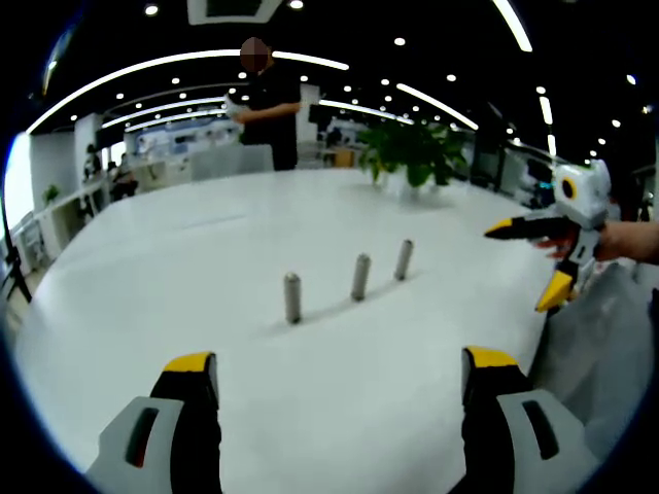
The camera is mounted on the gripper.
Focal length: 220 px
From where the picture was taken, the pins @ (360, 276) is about 24.0 cm away.
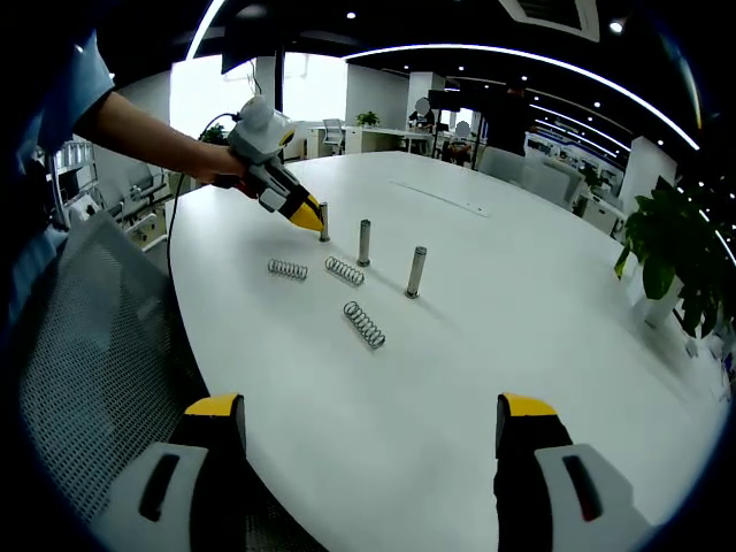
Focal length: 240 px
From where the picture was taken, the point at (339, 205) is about 46.8 cm away.
